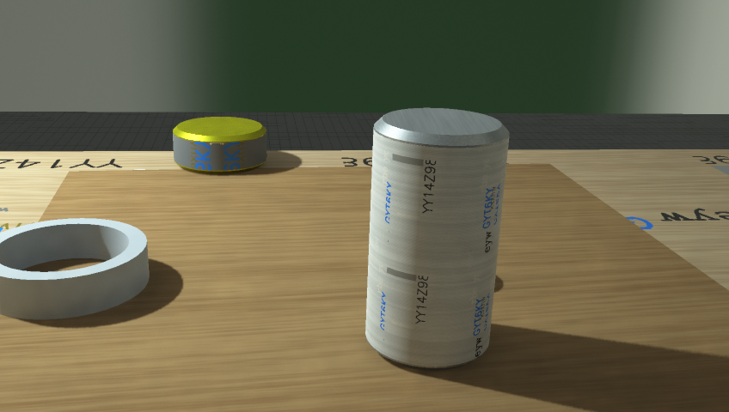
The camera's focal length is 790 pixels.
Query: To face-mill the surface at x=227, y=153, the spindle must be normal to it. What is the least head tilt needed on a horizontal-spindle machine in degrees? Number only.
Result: 0
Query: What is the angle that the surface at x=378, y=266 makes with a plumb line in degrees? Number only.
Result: 0
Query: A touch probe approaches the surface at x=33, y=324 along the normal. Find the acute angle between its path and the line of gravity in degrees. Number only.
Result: 0
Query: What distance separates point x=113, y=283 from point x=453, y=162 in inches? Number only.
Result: 8.4
